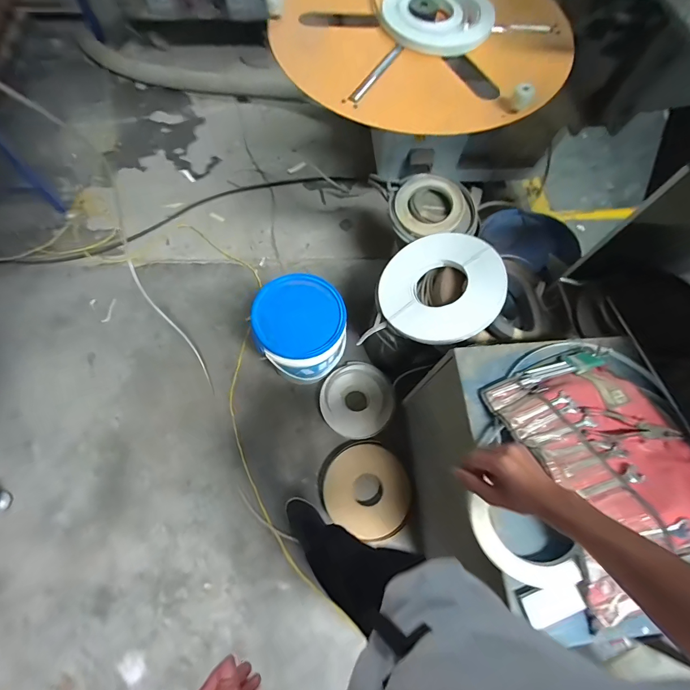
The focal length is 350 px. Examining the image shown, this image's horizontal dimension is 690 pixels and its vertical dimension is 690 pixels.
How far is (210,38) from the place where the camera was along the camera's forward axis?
2055 mm

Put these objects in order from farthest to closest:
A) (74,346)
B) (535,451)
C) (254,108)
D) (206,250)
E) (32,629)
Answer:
1. (254,108)
2. (206,250)
3. (74,346)
4. (32,629)
5. (535,451)

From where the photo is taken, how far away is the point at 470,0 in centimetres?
81.0

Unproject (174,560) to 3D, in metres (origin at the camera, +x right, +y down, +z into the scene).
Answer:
(-0.578, 0.729, 1.180)

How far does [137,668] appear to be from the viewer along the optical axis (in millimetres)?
1056

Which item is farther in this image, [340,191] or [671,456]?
[340,191]

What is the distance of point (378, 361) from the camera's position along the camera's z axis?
4.560 ft

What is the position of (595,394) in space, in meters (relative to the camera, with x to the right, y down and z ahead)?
(0.538, 0.106, 0.747)

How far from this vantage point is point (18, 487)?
1.24 metres

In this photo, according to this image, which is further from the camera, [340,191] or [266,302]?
[340,191]

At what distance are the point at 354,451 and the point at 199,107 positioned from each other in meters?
2.01

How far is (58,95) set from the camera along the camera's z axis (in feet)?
6.04

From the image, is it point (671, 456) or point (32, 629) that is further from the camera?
point (32, 629)

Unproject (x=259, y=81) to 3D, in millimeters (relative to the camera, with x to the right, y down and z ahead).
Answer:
(-536, -1647, 2180)

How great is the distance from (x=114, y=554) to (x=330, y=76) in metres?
1.54

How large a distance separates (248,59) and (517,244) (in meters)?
2.04

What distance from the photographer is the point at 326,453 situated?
4.264ft

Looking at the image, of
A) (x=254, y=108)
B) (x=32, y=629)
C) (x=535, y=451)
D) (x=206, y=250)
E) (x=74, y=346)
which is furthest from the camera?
(x=254, y=108)

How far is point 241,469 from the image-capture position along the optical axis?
4.243 feet

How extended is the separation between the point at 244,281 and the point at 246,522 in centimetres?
99.0

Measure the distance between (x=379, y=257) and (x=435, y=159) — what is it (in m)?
0.48

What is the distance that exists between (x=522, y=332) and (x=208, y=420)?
1135 millimetres

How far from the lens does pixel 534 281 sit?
1.11 meters
